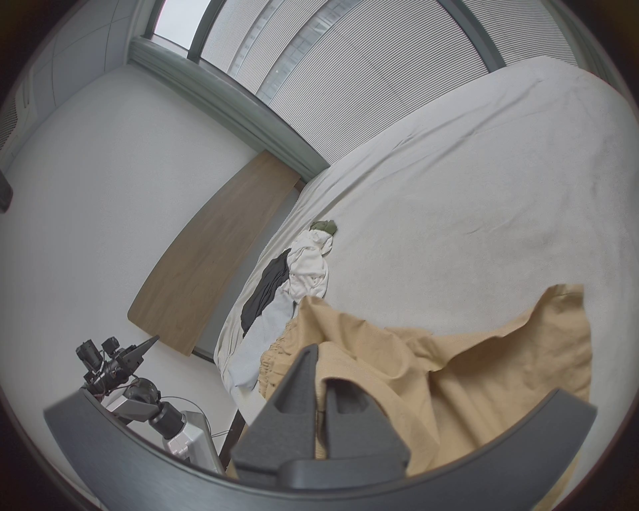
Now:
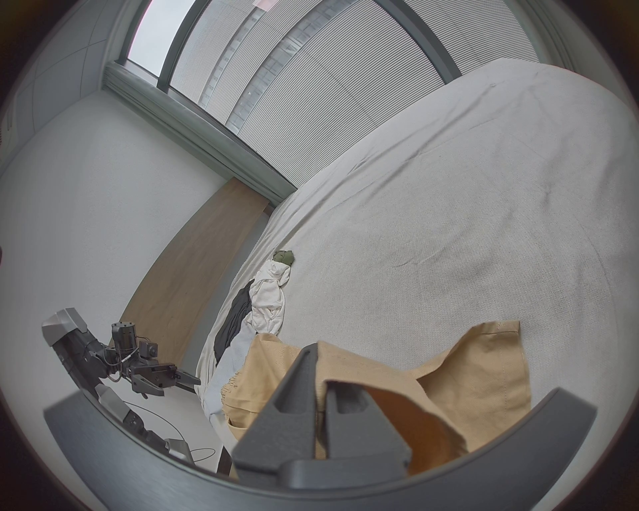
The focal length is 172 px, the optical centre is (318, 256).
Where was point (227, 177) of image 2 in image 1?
[259, 150]
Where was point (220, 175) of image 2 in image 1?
[251, 148]
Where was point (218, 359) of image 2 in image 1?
[246, 329]
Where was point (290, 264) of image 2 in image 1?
[332, 234]
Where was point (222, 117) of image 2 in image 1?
[256, 89]
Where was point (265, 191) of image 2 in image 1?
[297, 165]
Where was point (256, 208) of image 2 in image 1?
[287, 182]
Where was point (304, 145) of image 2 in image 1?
[341, 120]
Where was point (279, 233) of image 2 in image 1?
[315, 205]
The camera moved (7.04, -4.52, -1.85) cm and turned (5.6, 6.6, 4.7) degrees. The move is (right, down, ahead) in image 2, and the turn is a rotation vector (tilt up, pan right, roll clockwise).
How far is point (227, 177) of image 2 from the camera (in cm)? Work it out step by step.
Match in image 1: (259, 150)
Lens distortion: too large to triangulate
Estimated depth ≈ 132.2 cm
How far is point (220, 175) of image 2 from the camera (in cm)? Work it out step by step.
Match in image 1: (251, 148)
Lens distortion: too large to triangulate
Estimated depth ≈ 131.6 cm
